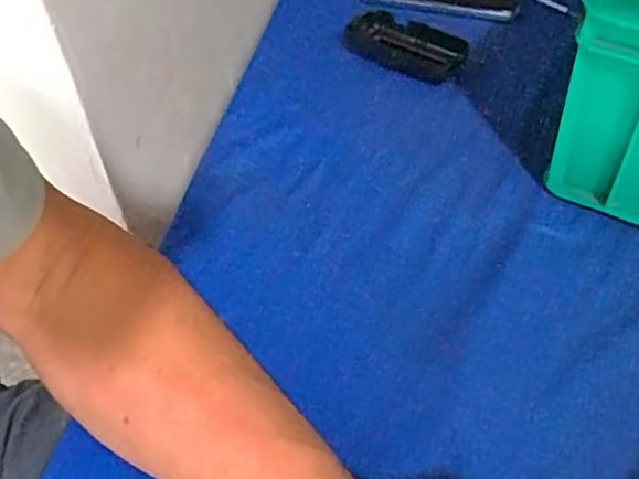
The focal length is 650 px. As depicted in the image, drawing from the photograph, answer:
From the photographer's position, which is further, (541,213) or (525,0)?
(525,0)

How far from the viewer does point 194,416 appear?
0.306 metres

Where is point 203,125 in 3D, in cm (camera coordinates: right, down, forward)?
(-19.6, -19.4, 113.2)

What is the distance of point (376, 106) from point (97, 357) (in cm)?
33.7

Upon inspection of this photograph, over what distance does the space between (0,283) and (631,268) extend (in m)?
0.371

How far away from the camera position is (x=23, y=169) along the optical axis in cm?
31.8

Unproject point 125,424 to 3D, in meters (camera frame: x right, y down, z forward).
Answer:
(-0.093, 0.090, 0.318)

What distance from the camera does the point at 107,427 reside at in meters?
0.323

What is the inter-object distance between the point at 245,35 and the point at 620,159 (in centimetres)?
91.3

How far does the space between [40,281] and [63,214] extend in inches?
1.46

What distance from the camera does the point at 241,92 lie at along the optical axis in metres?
0.576

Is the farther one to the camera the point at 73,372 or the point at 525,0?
the point at 525,0

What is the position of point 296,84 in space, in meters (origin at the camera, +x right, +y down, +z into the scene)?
(-0.020, -0.139, 0.595)

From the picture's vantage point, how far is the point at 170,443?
309 millimetres

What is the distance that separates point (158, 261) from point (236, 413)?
0.106 meters

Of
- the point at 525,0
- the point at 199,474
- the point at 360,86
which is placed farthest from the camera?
the point at 525,0

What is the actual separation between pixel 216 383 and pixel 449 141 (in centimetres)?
30.8

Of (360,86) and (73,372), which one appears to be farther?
(360,86)

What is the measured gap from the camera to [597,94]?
0.403 metres

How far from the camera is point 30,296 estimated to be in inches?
13.25

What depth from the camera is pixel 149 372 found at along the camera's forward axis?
31.6cm

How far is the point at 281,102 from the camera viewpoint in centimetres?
57.4

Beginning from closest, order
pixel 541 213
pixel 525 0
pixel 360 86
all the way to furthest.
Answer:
pixel 541 213, pixel 360 86, pixel 525 0
